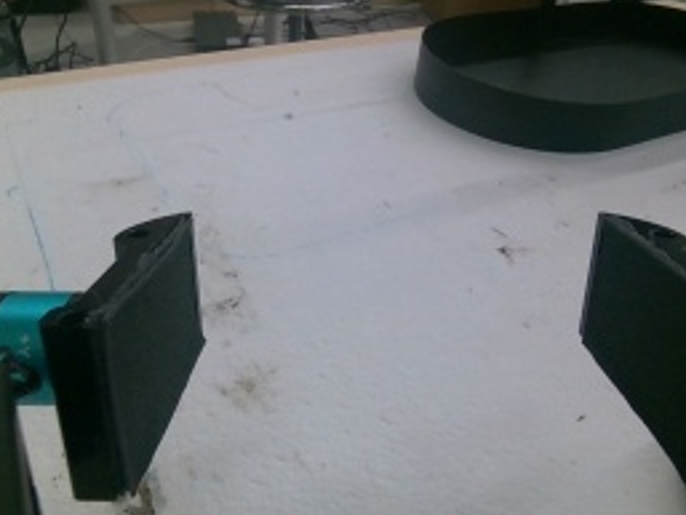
How far from the spot at pixel column 351, row 329 is the spot at pixel column 428, row 494?
[a] 134 mm [b] 284 mm [c] 63 mm
Answer: [c] 63 mm
How far from the spot at pixel column 529, row 428 is the spot at pixel column 460, row 374?
[a] 16 mm [b] 26 mm
Answer: [b] 26 mm
How far from the spot at pixel column 68, row 417 is the spot at pixel column 580, row 281?
[a] 95 mm [b] 44 mm [c] 208 mm
Answer: [c] 208 mm
